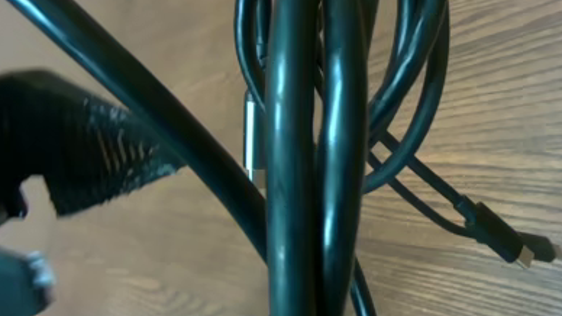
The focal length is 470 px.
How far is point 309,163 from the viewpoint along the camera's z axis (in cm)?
6.6

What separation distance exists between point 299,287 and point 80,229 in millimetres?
871

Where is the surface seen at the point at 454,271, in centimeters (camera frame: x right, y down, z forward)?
(11.9, 7.8, 31.0)

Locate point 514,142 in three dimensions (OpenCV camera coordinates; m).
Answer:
(0.161, -0.011, 0.307)

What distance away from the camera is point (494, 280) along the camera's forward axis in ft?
0.940

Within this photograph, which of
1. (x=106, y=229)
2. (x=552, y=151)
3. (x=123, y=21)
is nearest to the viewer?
(x=552, y=151)

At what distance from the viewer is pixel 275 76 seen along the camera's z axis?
68 mm

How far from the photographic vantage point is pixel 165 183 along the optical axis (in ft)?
2.202

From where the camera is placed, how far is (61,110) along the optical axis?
0.204 meters

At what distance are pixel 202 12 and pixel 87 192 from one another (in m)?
0.612

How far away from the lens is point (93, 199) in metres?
0.219

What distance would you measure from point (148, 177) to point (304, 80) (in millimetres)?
155

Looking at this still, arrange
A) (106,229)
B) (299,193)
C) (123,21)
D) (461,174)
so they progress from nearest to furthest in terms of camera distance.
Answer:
(299,193) < (461,174) < (106,229) < (123,21)

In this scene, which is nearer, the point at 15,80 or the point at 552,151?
the point at 15,80

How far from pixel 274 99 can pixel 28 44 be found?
994 mm

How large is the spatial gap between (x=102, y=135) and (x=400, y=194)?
0.235 m

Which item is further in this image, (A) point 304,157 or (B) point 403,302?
(B) point 403,302

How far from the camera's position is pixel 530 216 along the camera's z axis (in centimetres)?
28.3

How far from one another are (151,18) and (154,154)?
80.8 centimetres

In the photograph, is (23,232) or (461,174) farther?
(23,232)

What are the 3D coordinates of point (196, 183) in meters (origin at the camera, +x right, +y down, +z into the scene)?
(-0.105, 0.032, 0.608)

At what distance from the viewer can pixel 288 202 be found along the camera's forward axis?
65mm

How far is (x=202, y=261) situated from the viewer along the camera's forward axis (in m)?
0.542
